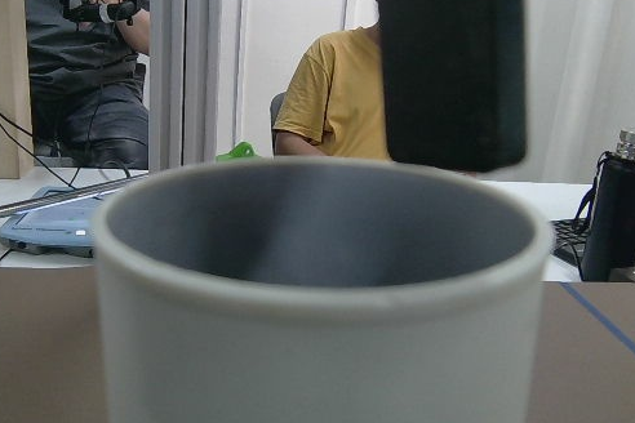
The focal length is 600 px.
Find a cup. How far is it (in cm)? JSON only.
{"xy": [319, 321], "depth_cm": 8.0}
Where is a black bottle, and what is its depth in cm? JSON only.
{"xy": [629, 173], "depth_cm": 80.1}
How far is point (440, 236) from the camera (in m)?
0.14
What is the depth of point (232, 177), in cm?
15.0
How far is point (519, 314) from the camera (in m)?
0.10
